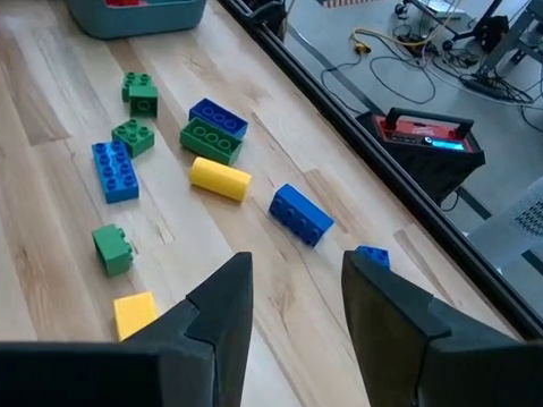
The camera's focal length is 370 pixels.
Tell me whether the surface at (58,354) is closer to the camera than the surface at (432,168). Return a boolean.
true

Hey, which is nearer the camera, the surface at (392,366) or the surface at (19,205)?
surface at (392,366)

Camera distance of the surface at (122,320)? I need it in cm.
26.8

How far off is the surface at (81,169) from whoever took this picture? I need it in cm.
37.2

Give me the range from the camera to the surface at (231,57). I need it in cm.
55.9

